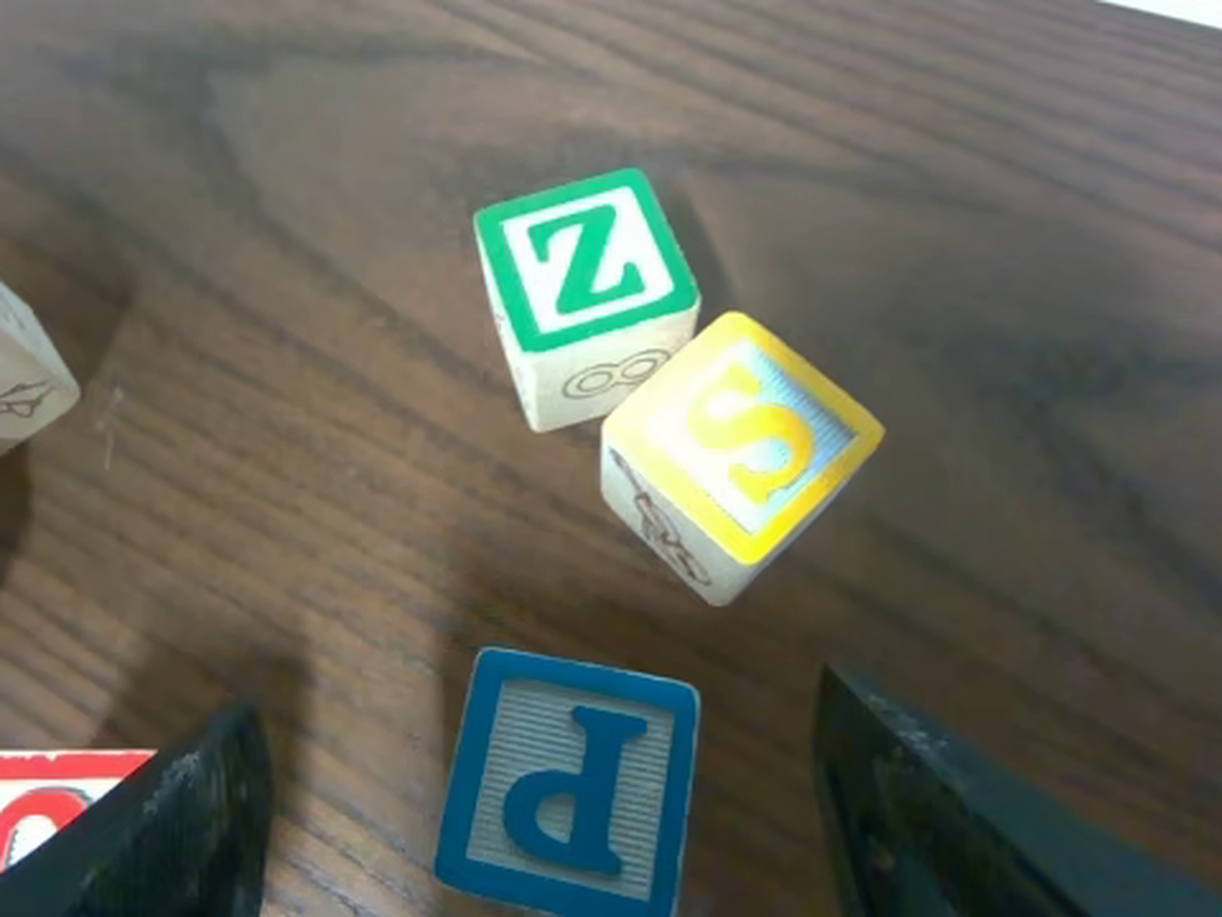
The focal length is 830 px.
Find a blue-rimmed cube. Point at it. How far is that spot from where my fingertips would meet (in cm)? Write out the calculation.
Where the fingertips would meet: pixel (514, 758), depth ≈ 9.5 cm
Blue-rimmed cube: pixel (571, 767), depth ≈ 10.4 cm
Forward = object depth - fingertip depth = 10.4 - 9.5 = 0.9 cm
Right of the fingertips ≈ 0.7 cm
Down from the fingertips ≈ 0.5 cm
Total distance = √(forward² + right² + down²) = √(0.9² + 0.7² + 0.5²) = 1.2 cm
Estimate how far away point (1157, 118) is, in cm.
17.0
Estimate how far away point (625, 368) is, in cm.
13.9
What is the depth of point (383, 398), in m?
0.160
